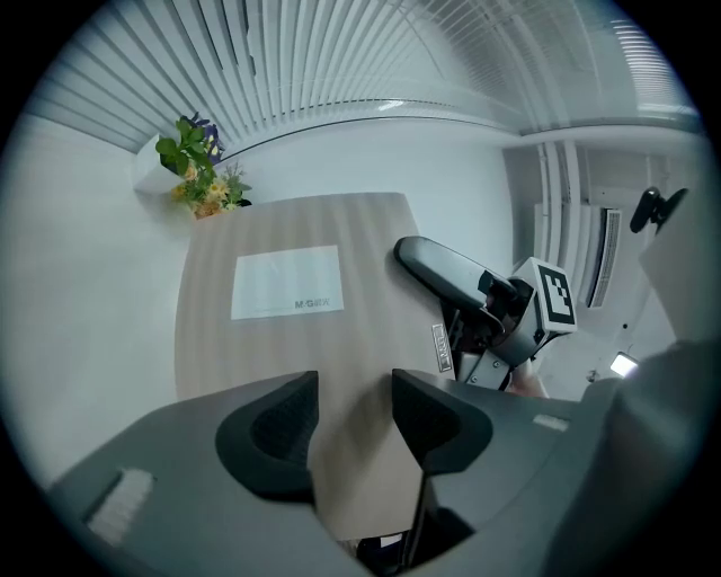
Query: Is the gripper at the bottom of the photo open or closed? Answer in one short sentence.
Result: The gripper is open.
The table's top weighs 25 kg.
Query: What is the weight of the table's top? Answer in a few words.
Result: 25 kg
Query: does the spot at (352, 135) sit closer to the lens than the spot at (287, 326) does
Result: no
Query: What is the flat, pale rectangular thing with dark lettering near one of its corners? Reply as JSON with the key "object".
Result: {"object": "card or sheet"}
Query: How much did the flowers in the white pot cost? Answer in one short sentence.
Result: I can't tell their price from the photo.
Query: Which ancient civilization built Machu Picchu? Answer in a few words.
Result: The Inca
